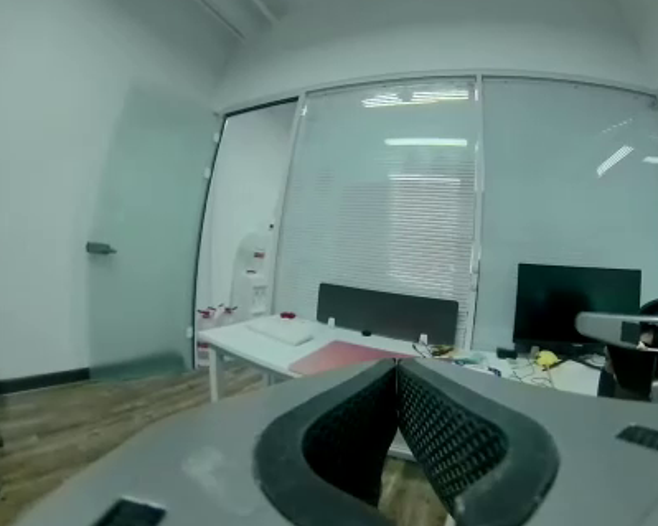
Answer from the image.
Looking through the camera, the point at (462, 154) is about one hundred thirteen centimetres away.
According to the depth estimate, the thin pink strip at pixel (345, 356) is one hundred two centimetres from the camera.
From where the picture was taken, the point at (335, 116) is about one hundred fifty-one centimetres away.
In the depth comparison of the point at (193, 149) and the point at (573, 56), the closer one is the point at (573, 56).
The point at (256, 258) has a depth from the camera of two hundred eighty-one centimetres.
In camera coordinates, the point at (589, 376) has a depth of sixty-two centimetres.
